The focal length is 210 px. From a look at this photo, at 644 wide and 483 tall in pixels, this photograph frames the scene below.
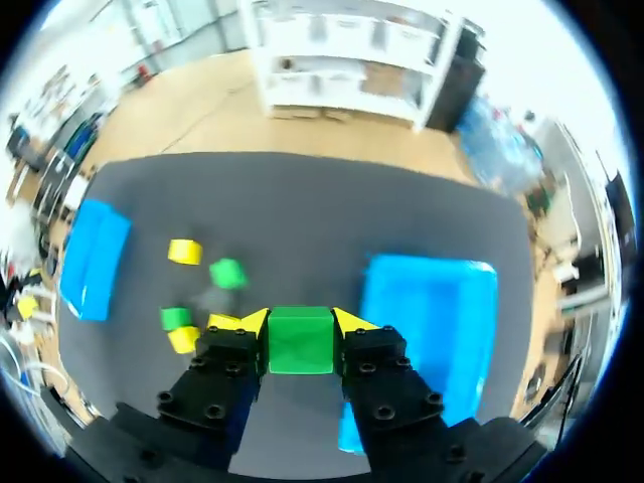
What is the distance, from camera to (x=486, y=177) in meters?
1.010

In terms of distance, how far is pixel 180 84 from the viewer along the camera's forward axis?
185.5 cm

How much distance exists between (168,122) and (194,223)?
6.708ft

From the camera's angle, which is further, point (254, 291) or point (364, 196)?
point (364, 196)

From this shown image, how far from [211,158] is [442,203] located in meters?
0.419

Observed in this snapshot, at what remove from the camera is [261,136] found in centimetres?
133.0

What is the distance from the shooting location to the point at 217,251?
29.3 centimetres

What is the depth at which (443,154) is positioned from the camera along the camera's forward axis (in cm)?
119.3

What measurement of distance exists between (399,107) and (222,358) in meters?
1.562

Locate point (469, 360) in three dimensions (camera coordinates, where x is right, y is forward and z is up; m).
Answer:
(0.235, 0.203, -0.185)

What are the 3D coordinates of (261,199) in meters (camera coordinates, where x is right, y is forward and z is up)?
(-0.073, 0.317, 0.054)

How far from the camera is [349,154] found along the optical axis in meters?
1.229

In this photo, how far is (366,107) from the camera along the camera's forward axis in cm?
118.5

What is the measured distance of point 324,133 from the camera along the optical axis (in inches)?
51.06

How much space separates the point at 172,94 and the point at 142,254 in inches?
105.61

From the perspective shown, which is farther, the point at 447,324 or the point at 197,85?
the point at 197,85

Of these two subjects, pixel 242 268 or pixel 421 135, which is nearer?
pixel 242 268
